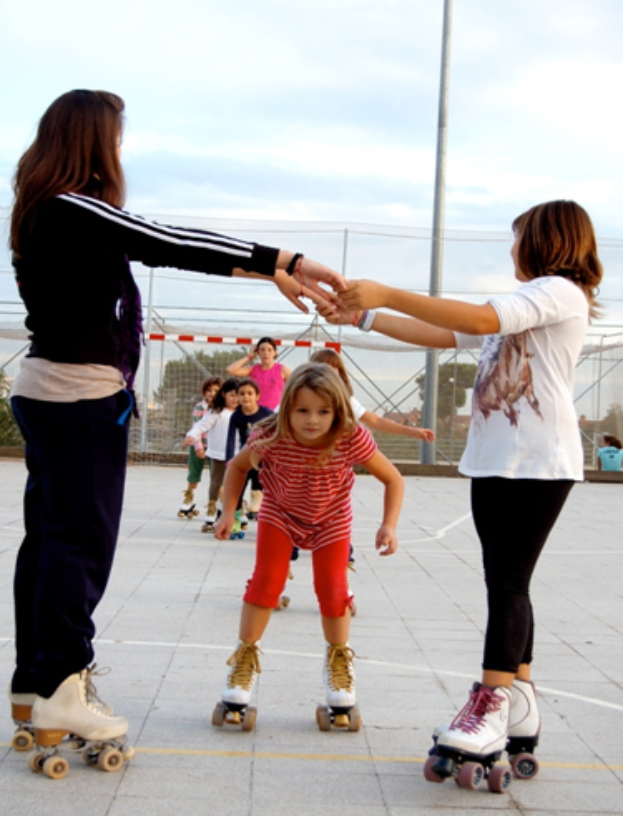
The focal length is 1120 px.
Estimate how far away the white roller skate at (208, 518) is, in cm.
1108.6
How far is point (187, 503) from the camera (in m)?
12.039
